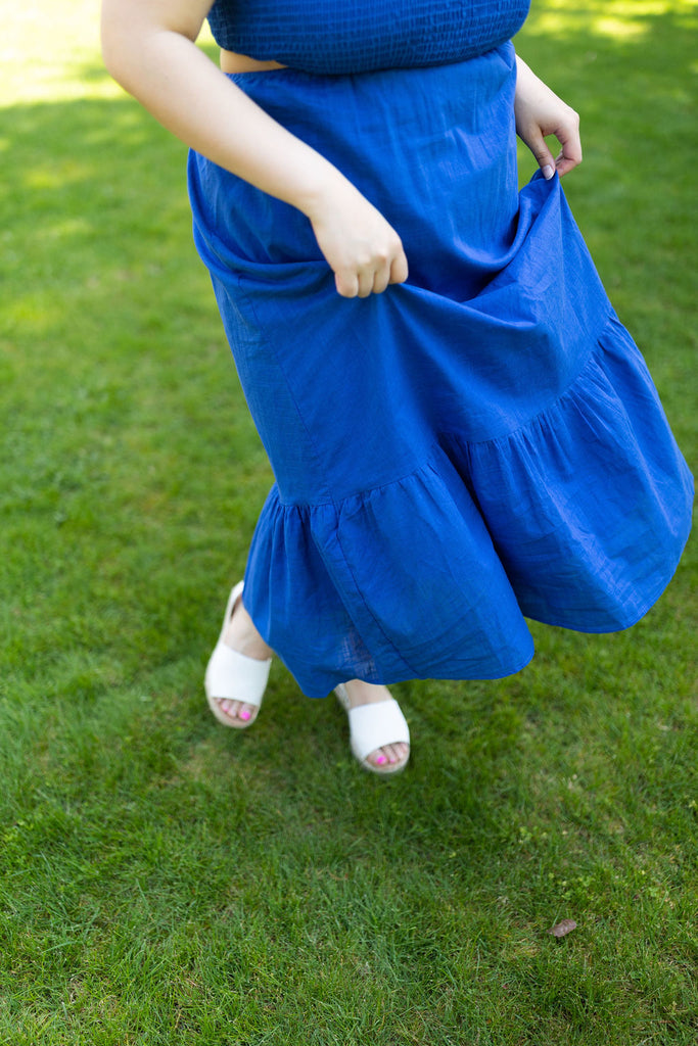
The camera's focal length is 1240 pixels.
Tell me the distance from the camera to the white sandal at <233, 672>. Use feet. No need to be exact. Tell me briefly. About 6 feet.
